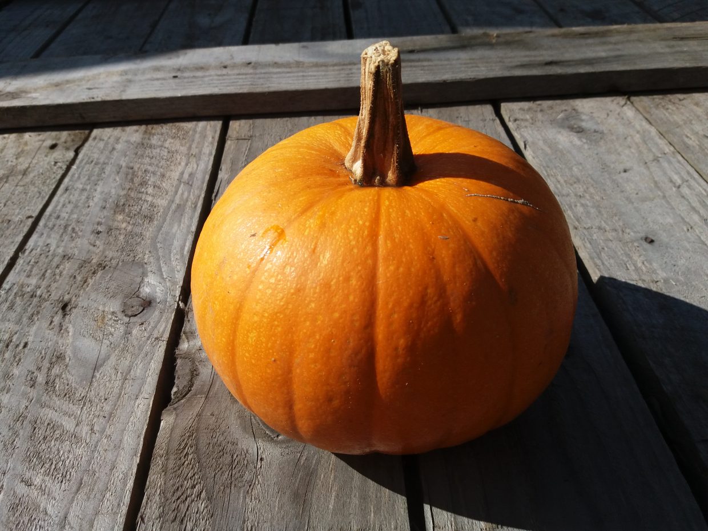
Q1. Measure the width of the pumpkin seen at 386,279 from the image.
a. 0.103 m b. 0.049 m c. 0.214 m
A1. c. 0.214 m

